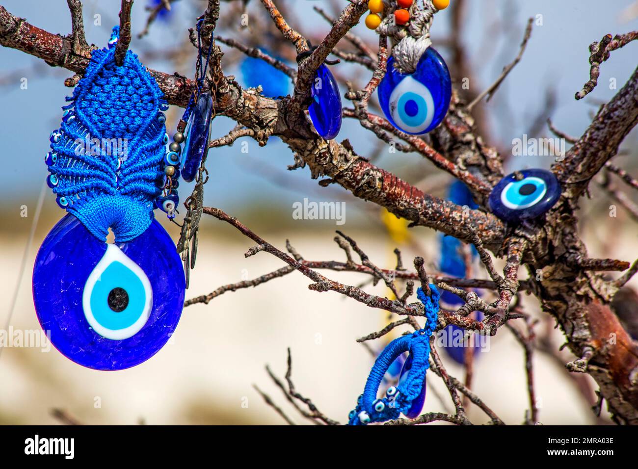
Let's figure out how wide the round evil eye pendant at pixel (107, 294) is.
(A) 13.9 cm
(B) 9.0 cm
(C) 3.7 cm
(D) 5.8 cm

B

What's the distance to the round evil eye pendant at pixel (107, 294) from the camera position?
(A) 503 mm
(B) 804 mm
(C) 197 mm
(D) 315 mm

A

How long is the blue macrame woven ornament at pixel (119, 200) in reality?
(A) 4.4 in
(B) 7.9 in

B

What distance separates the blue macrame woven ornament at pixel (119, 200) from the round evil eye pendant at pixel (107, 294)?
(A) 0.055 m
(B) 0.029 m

A

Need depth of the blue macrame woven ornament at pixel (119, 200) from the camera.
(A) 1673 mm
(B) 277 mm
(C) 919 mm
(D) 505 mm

D

